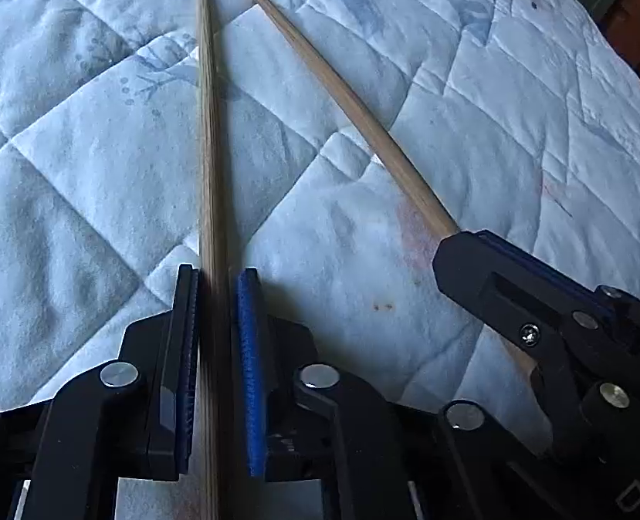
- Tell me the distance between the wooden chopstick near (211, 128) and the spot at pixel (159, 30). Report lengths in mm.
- around 57 millimetres
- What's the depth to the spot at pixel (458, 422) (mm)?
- around 78 millimetres
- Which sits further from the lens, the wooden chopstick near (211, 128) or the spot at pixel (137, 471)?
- the wooden chopstick near (211, 128)
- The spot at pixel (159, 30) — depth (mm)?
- around 164 millimetres
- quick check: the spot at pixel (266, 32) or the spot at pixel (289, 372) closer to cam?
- the spot at pixel (289, 372)
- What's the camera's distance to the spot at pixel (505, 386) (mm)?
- around 151 millimetres
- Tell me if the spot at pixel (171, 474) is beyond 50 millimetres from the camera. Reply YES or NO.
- YES
